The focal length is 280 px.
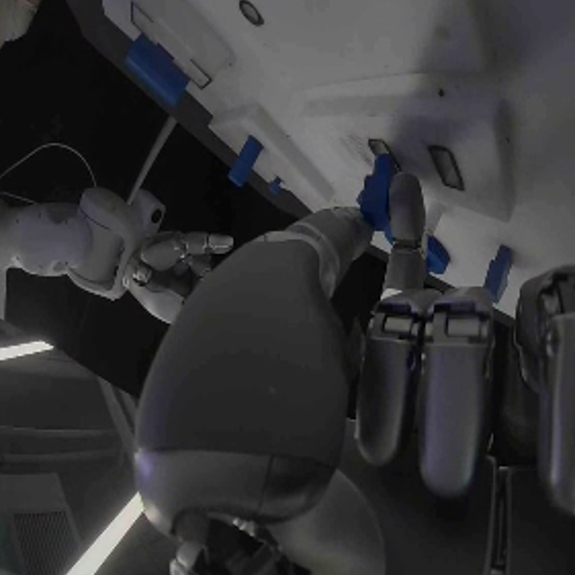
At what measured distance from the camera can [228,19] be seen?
12.4cm

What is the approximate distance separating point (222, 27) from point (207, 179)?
1.21m

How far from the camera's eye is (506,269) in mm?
123

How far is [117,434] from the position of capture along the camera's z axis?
7.263ft

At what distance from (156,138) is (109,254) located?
107.4cm

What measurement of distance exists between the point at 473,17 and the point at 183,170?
1.39m

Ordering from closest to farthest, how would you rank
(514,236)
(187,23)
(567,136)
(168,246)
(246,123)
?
(567,136), (514,236), (187,23), (246,123), (168,246)

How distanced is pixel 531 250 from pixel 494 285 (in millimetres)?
26

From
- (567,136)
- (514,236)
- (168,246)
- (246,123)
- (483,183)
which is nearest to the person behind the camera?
(567,136)

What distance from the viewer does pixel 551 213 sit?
0.252 feet

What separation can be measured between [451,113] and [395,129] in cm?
3.0

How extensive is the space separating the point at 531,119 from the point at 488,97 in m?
0.01

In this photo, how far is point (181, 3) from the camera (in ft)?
0.42

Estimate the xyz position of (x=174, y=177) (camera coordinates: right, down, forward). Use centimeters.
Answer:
(-55.4, -40.9, 125.6)

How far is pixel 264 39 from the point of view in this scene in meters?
0.11

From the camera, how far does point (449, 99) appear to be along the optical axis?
7.5 cm

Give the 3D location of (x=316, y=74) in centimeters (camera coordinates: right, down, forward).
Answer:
(1.0, -7.5, 10.7)

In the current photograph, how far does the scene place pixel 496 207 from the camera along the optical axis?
3.58 inches

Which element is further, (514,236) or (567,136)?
(514,236)

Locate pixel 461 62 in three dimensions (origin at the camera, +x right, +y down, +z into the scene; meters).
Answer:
(0.044, -0.048, 0.053)

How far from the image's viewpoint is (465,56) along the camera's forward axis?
1.99 inches

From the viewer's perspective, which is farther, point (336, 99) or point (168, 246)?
point (168, 246)

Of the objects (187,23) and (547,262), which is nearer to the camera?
(547,262)
